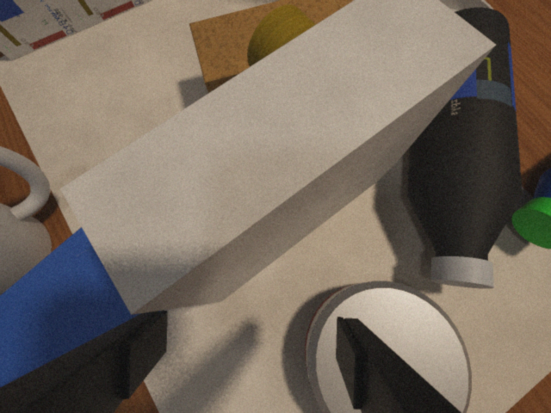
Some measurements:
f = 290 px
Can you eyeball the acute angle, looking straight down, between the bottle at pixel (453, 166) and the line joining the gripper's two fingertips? 82°
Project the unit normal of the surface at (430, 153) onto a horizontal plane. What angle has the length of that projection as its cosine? 31°
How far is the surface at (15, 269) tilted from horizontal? 84°
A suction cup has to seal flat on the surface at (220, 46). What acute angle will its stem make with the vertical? 0°
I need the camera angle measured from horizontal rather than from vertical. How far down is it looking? 73°
